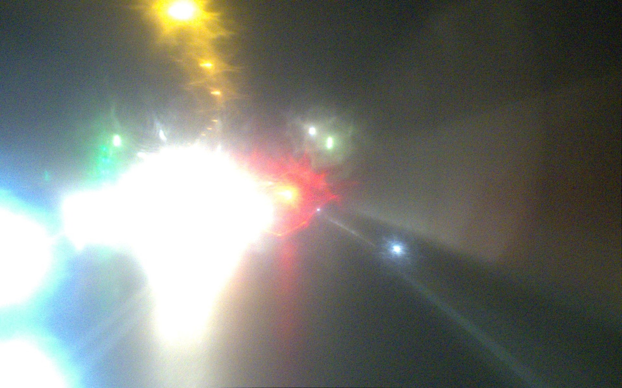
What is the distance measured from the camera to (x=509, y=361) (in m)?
9.51

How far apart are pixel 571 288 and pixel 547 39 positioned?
3.56 m

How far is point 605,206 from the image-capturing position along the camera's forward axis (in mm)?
12129

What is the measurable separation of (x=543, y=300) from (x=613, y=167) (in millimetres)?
1729

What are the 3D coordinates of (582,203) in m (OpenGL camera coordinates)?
(3.33, -0.16, -13.51)

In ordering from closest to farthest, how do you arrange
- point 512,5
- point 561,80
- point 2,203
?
point 2,203
point 561,80
point 512,5

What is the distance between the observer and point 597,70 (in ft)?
41.9

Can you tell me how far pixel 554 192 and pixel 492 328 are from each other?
13.0ft

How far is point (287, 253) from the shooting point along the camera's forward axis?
2883cm

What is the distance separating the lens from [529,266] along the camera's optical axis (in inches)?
603

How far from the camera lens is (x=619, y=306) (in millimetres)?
11154

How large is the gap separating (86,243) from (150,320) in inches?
52.1

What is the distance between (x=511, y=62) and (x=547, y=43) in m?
3.05

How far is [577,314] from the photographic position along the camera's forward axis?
11399mm

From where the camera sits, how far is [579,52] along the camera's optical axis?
1354 centimetres

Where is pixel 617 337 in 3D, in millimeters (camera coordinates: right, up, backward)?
(2727, -1299, -9820)

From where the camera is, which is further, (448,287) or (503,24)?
(503,24)

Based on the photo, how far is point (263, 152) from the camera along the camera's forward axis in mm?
28792

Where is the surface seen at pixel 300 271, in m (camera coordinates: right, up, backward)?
(-0.21, -2.11, -28.88)

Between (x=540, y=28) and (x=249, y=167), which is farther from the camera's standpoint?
(x=249, y=167)

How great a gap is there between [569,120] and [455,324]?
11.1 feet

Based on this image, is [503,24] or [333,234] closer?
[503,24]

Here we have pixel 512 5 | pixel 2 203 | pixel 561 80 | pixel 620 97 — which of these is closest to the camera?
pixel 620 97
